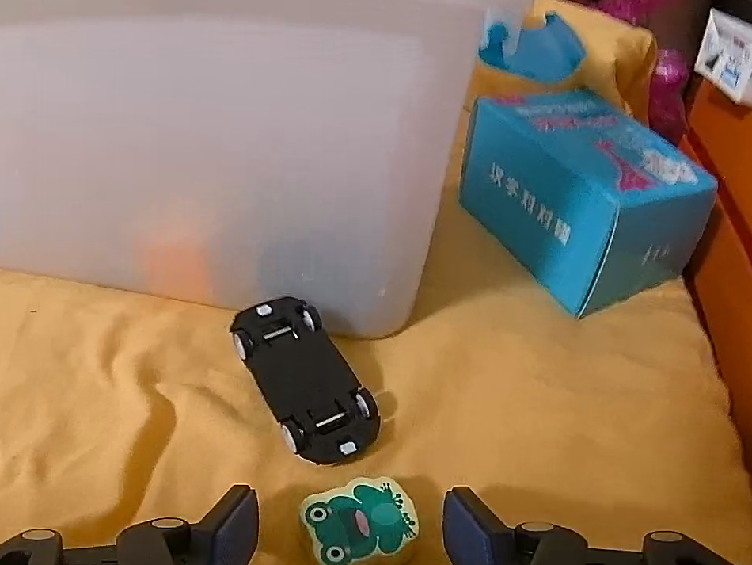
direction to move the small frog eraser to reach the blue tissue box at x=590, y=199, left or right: right
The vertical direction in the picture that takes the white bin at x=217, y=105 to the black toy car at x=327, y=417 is down.
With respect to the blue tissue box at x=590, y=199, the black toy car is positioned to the left in the frame.
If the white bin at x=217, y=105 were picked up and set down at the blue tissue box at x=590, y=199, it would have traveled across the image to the right.
